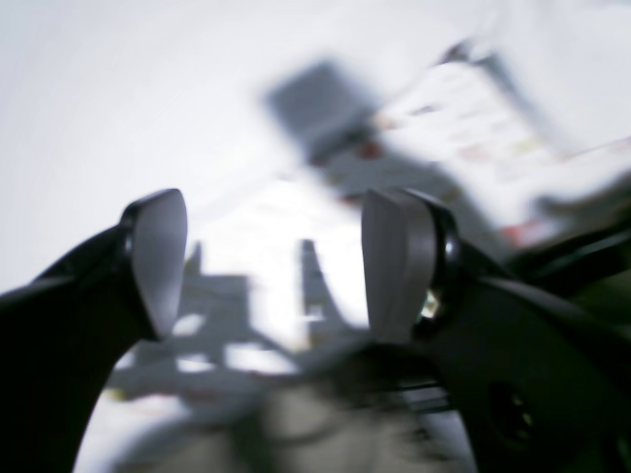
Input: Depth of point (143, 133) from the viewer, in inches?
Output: 9.3
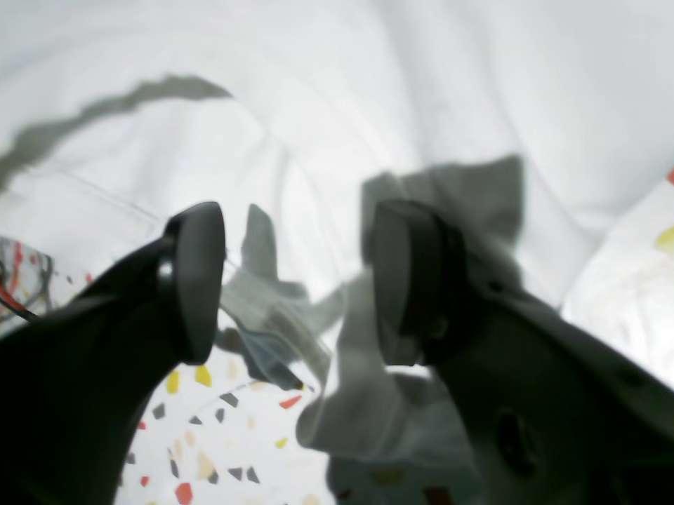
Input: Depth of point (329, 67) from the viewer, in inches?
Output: 7.0
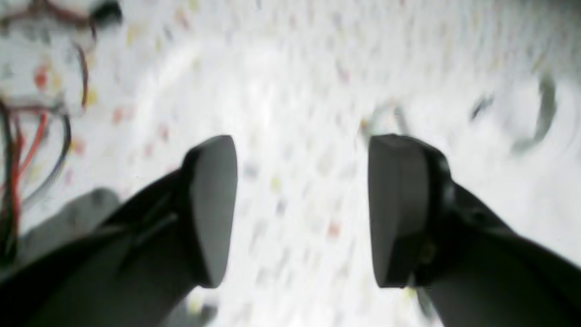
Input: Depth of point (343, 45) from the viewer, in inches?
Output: 15.7
